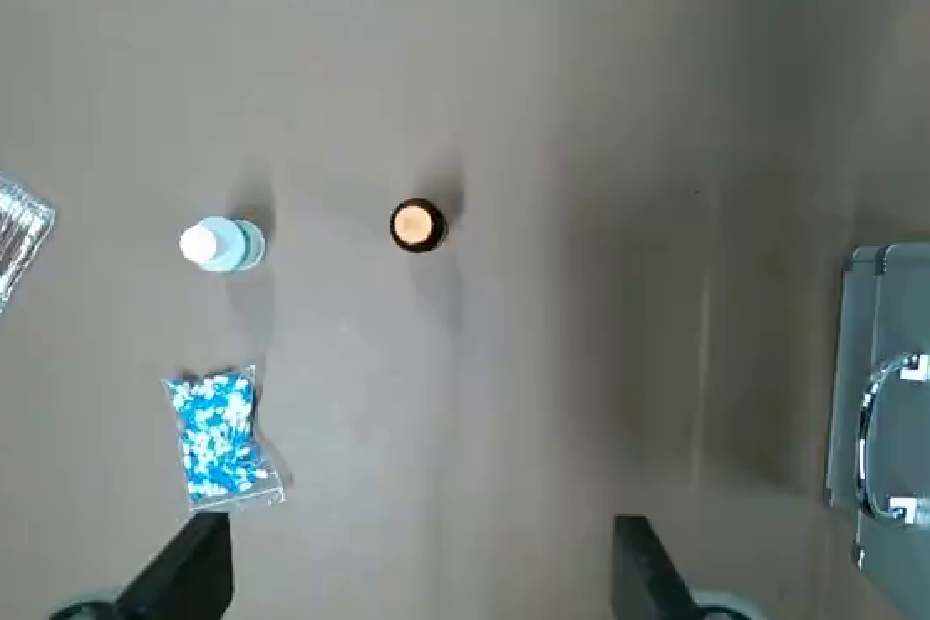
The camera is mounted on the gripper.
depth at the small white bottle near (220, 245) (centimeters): 52.2
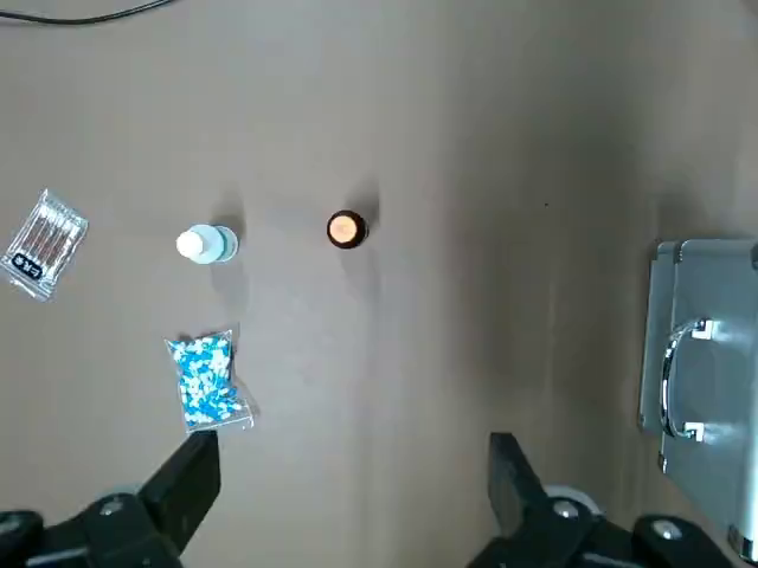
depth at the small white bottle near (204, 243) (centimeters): 51.2
